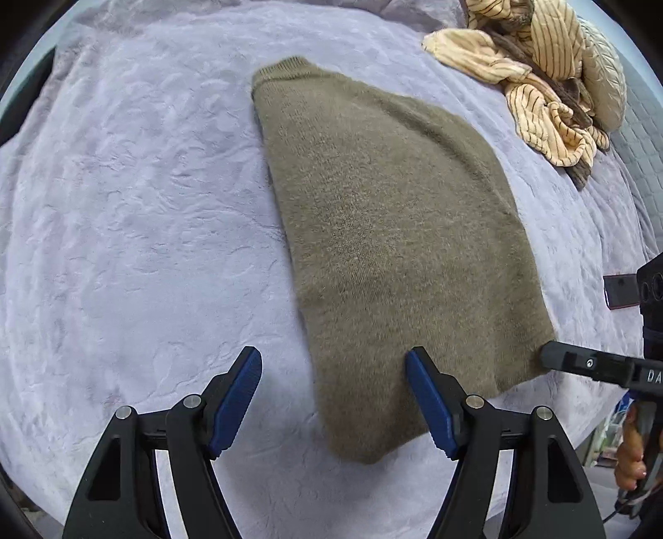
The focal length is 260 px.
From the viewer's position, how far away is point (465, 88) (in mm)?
273

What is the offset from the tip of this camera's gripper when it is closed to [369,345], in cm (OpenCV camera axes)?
(1.9, -0.1, 0.0)

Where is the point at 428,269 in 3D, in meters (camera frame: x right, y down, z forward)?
(0.055, -0.008, 0.140)

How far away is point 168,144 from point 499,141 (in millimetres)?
391

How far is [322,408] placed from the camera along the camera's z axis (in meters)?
0.138

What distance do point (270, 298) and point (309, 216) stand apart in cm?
5.8

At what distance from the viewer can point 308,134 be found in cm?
15.4

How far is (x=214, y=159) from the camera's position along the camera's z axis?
0.172m

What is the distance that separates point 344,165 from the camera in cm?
14.9

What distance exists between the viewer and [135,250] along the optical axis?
0.489ft

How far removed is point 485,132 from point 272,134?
10.99 inches

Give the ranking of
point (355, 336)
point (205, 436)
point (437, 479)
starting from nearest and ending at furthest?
point (205, 436) < point (355, 336) < point (437, 479)

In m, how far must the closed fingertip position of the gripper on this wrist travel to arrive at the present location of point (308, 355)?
0.036

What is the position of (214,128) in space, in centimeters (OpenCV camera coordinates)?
(-10.4, -13.4, 17.5)

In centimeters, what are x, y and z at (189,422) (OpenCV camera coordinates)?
(-4.5, 4.4, 6.2)

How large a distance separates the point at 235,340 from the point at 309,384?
5.6cm

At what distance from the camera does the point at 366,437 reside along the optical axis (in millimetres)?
127

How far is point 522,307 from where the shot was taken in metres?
0.149

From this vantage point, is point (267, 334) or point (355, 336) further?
point (267, 334)

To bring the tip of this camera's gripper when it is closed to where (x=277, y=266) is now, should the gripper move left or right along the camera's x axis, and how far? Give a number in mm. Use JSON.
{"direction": "left", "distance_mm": 37}

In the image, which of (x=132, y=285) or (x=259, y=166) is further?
(x=259, y=166)

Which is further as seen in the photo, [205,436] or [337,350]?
[337,350]

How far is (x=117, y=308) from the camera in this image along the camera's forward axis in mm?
135

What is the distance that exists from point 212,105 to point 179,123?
0.117 feet

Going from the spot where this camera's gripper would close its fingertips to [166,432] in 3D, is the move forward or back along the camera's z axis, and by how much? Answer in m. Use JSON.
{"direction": "back", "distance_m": 0.075}

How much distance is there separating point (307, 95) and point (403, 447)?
288 mm

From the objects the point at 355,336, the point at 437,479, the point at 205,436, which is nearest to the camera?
the point at 205,436
